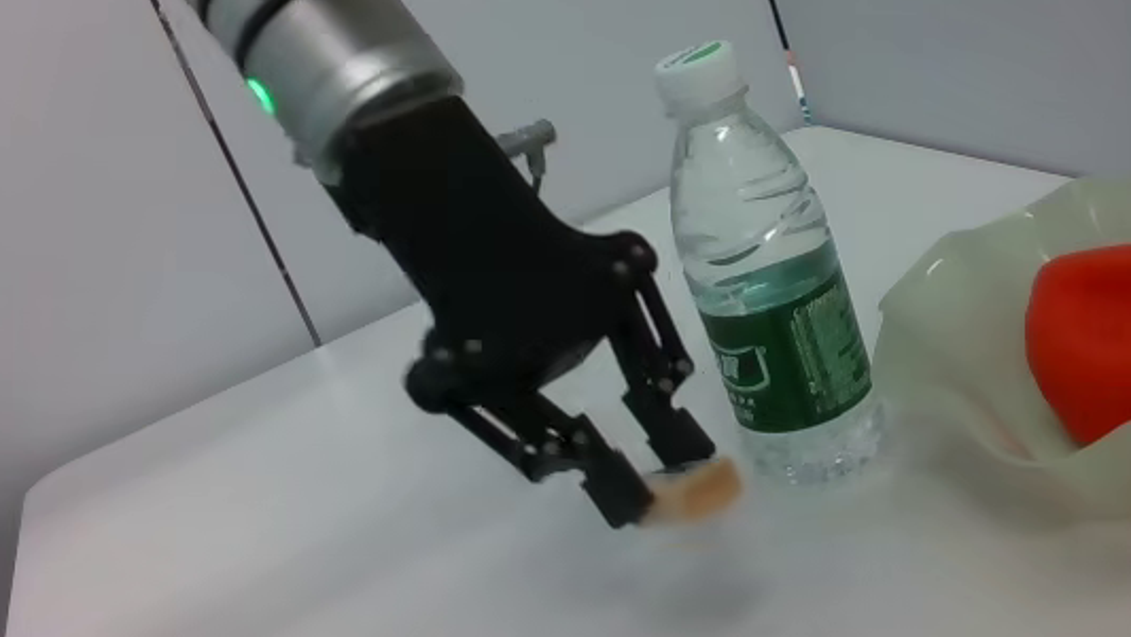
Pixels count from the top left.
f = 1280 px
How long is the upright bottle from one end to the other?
17.8 centimetres
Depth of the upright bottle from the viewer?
48.1 centimetres
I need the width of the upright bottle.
5.8 centimetres
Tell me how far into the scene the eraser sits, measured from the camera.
39.9 centimetres
